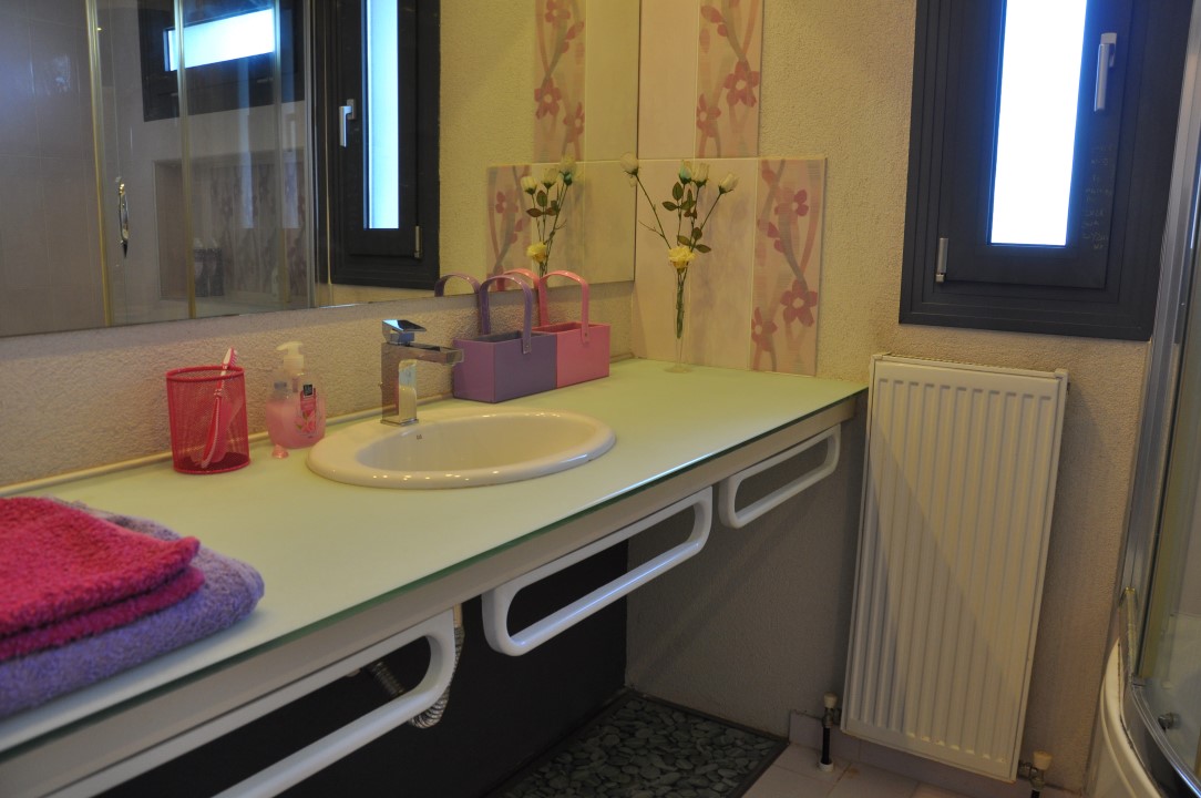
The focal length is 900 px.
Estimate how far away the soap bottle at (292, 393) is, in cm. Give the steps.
Edge pixels: (286, 342), (286, 457)
Real size ≈ 18.6 cm
Size in pixels = 457 - 342 = 115 px
Depth = focal length * real size / size in pixels = 900 * 18.6 / 115 = 145.6 cm
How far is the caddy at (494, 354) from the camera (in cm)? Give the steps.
Edge pixels: (503, 275), (503, 401)
Real size ≈ 26.5 cm
Size in pixels = 401 - 275 = 126 px
Depth = focal length * real size / size in pixels = 900 * 26.5 / 126 = 189.3 cm
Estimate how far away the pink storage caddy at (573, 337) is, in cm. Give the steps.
Edge pixels: (551, 271), (592, 380)
Real size ≈ 26.4 cm
Size in pixels = sqrt((592 - 551)^2 + (380 - 271)^2) = 116 px
Depth = focal length * real size / size in pixels = 900 * 26.4 / 116 = 204.8 cm
